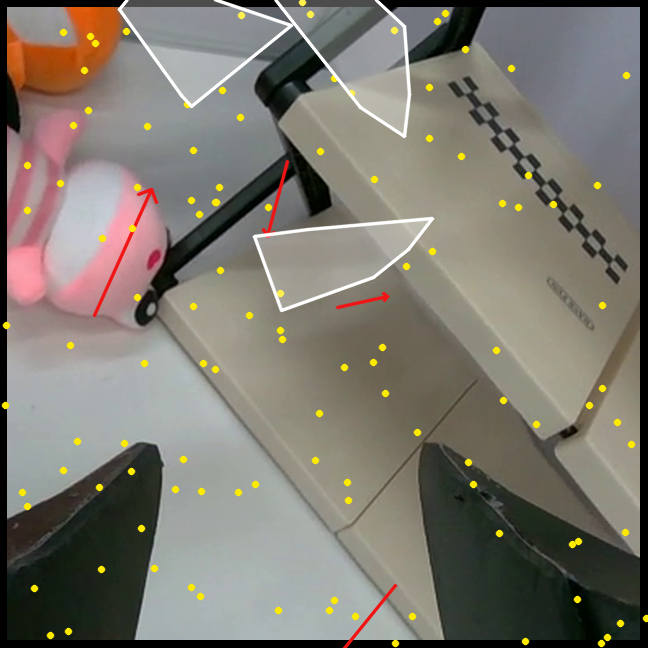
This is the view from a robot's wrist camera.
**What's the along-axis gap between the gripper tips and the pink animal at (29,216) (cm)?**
25

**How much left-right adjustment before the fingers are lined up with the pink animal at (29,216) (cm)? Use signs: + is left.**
17

